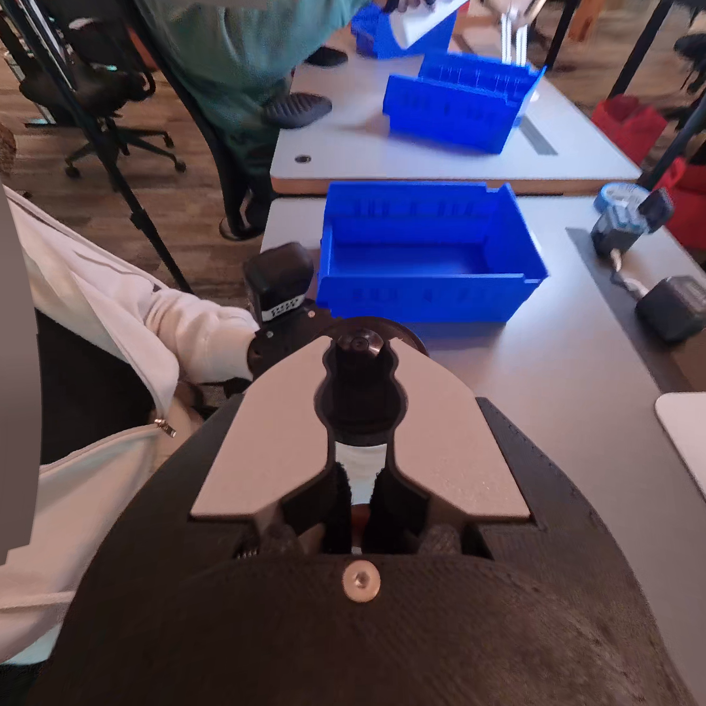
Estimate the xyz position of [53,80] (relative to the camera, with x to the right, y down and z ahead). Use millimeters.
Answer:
(-530, -482, 593)

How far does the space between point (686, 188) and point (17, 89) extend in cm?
502.5

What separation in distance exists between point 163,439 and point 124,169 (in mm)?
2603

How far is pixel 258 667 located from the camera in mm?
41

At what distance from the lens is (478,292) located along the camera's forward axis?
16.09 inches

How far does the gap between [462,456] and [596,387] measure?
1.469ft

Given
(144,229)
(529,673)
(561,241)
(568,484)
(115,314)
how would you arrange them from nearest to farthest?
(529,673)
(568,484)
(115,314)
(561,241)
(144,229)

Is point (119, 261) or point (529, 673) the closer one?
point (529, 673)

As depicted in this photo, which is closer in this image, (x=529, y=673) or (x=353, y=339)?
(x=529, y=673)

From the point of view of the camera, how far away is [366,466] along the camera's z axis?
0.357m

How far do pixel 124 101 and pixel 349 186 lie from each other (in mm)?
2302

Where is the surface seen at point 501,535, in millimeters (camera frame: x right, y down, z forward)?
(28, 35, 59)

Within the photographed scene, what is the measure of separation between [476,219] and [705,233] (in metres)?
1.843

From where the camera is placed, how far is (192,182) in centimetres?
208.7

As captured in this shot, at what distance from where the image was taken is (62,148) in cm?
236.5

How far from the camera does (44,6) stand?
5.429 ft

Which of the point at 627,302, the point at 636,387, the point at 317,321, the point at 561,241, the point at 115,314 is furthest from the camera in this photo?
the point at 561,241

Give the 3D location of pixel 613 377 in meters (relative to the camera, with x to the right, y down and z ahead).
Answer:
(0.350, 0.034, 0.418)

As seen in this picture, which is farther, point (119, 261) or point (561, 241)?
point (561, 241)

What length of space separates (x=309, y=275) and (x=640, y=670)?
0.696 ft

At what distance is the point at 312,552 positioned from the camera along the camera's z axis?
0.279m

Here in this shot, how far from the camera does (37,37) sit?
1.826 ft

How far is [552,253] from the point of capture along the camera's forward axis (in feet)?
1.844
